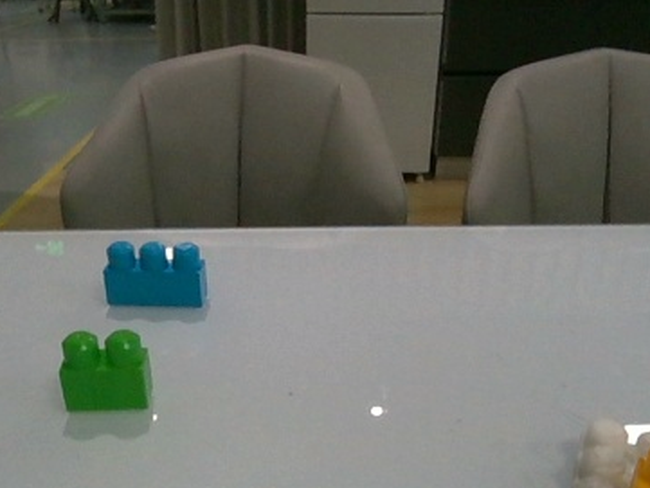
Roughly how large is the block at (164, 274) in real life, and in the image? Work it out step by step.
Real span ≈ 9.6 cm
Edges: (105, 274), (204, 274)
Apparent span = 204 - 105 = 99 px
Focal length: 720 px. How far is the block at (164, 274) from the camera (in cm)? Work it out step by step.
Depth = focal length * real span / apparent span = 720 * 9.6 / 99 = 69.8 cm
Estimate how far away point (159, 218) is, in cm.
104.7
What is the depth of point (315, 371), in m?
0.61
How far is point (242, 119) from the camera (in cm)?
103.2
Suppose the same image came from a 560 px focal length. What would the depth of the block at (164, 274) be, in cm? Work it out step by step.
Depth = focal length * real span / apparent span = 560 * 9.6 / 99 = 54.3 cm
